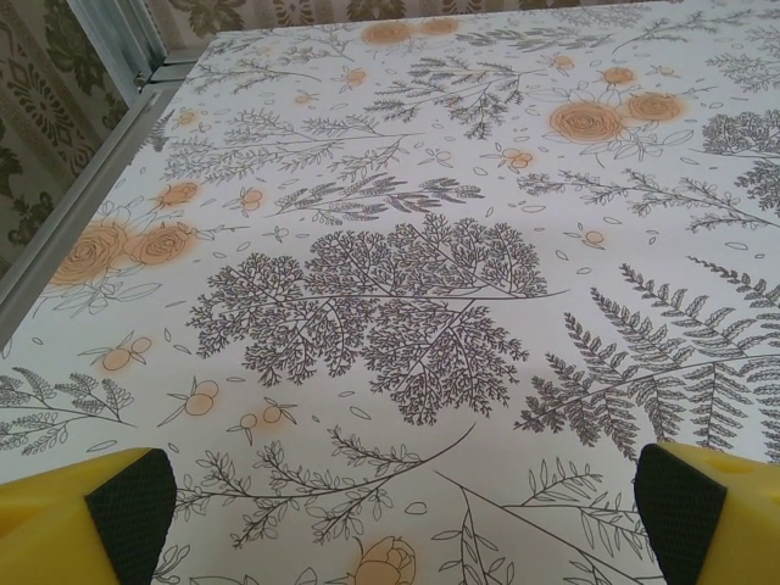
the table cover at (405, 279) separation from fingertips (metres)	0.126
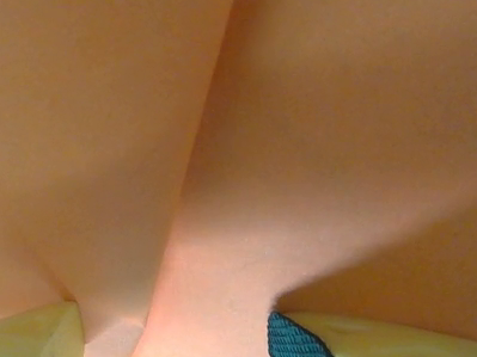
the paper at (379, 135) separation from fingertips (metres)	0.054
